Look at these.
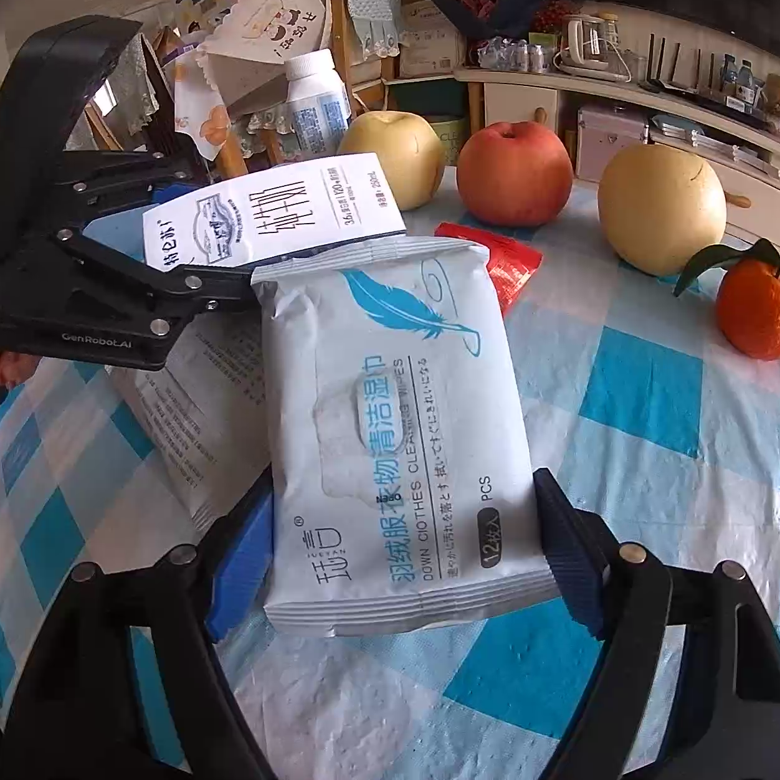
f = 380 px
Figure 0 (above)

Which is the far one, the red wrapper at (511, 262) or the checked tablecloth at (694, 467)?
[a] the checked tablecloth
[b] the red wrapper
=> b
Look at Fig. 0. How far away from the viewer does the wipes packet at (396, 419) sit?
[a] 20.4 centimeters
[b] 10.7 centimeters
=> b
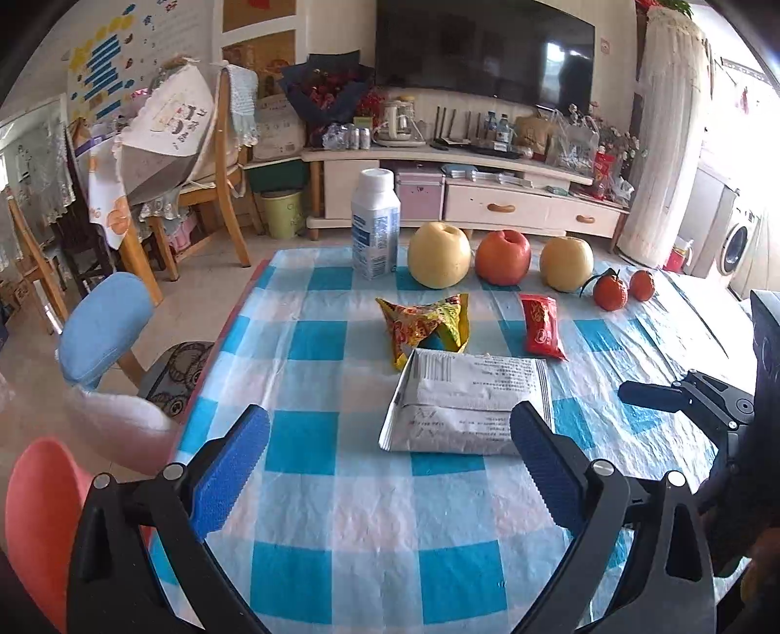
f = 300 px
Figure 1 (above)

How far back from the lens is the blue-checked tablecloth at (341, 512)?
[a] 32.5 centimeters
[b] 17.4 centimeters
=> b
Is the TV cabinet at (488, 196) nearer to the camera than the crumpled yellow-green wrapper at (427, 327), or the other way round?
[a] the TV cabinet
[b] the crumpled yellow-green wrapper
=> b
